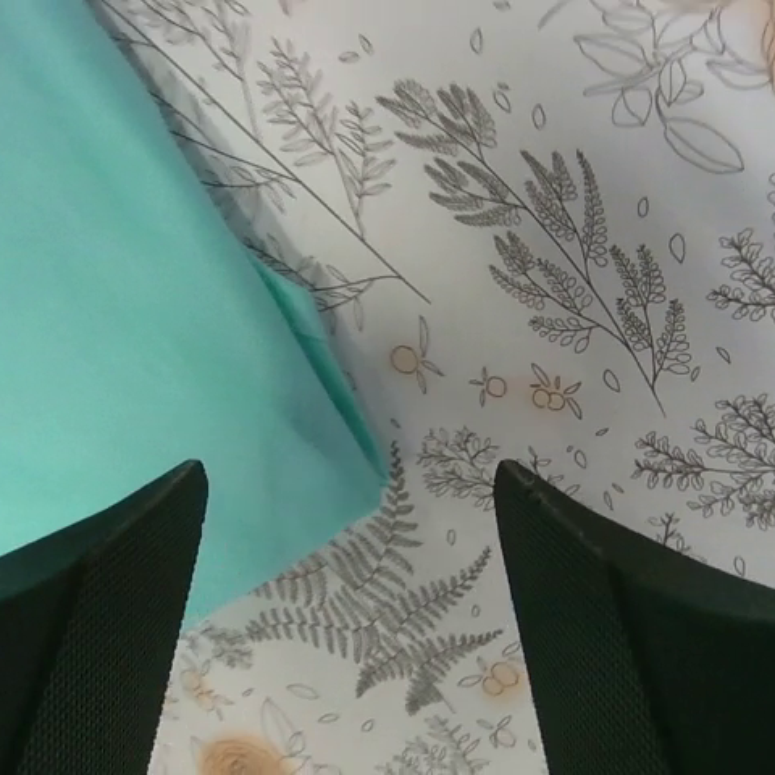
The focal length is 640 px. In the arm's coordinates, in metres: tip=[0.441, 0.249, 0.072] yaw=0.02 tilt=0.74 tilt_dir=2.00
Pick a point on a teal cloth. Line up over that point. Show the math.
Teal cloth: at (60, 330)
Spot straight below the gripper: (402, 428)
Error right in the picture ≈ -0.101 m
Error up in the picture ≈ 0.028 m
Picture right, in the arm's axes = (cos(yaw), sin(yaw)) = (cos(0.02), sin(0.02)) = (1.000, 0.020)
Picture up, in the arm's axes = (-sin(yaw), cos(yaw)) = (-0.020, 1.000)
Move = error right × picture right + error up × picture up = -0.101 × (1.000, 0.020) + 0.028 × (-0.020, 1.000) = (-0.102, 0.026) m
Goal = tip + move = (0.441, 0.249) + (-0.102, 0.026) = (0.339, 0.275) m
Distance to move = √((-0.102)² + 0.026²) = 0.105 m
Lined up already (within 0.02 m)? 0.105 ≥ 0.02, so no
